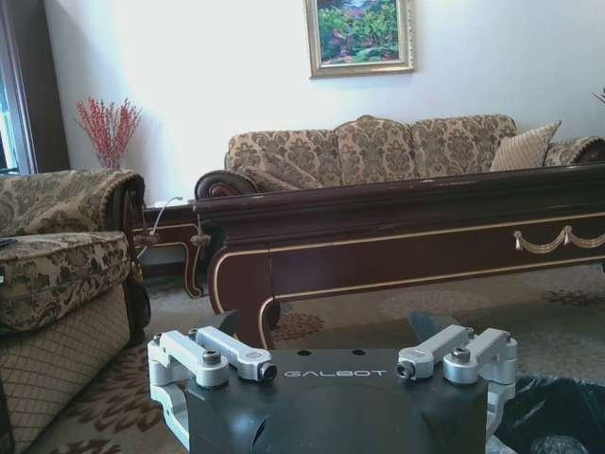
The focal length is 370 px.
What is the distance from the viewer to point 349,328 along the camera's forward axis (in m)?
1.377

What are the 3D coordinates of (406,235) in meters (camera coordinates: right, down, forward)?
(0.197, 0.006, 0.724)

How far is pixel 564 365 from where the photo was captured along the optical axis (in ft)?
3.153

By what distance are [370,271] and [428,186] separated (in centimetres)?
19.5

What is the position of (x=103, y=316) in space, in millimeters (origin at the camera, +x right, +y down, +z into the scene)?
(-614, 256, 1131)

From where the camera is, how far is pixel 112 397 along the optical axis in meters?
1.014

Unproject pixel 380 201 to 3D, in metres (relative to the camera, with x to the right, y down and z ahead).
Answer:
(0.141, -0.057, 0.691)

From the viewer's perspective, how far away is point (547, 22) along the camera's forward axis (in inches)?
112.87

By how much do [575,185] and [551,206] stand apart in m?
0.059

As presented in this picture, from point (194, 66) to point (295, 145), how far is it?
97.7 cm

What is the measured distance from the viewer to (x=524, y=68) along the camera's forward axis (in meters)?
2.873

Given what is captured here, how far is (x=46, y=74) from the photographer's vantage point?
2.465 meters

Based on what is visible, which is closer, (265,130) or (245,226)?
(245,226)

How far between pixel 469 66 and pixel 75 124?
9.712 feet

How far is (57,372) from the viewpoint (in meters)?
0.872

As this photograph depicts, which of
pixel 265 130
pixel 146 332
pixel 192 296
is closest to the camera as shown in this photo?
pixel 146 332

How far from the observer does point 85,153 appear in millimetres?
2662

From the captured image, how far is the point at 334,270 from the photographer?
72.0cm

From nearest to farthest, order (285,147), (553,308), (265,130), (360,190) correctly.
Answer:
(360,190), (553,308), (285,147), (265,130)

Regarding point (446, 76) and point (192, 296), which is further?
point (446, 76)

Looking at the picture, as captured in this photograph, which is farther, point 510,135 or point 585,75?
point 585,75

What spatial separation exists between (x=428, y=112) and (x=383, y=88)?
0.395 m

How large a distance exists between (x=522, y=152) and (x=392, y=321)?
157.9cm
